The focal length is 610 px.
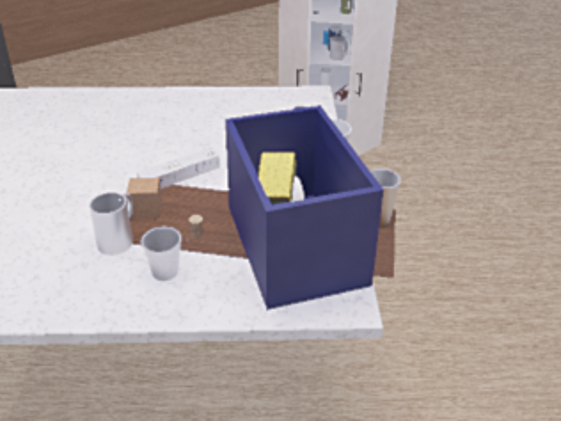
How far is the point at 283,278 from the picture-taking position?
1.05 metres

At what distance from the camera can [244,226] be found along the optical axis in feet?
3.83

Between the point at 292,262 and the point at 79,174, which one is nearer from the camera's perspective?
the point at 292,262

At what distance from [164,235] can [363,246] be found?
1.211ft

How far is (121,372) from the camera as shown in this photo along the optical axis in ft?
6.88

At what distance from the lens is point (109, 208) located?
47.50 inches

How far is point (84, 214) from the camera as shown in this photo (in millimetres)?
1295

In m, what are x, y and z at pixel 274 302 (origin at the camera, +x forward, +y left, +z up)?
(1.085, 0.012, -0.158)

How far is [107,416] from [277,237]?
1.26m

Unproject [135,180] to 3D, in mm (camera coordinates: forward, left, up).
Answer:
(1270, 302, 64)

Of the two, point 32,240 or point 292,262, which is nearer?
point 292,262

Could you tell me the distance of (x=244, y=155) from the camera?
3.529 ft

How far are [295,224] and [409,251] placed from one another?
1665mm

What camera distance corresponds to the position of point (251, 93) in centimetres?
172.8

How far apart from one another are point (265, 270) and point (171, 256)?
182 mm

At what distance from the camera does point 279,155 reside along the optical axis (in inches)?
45.27
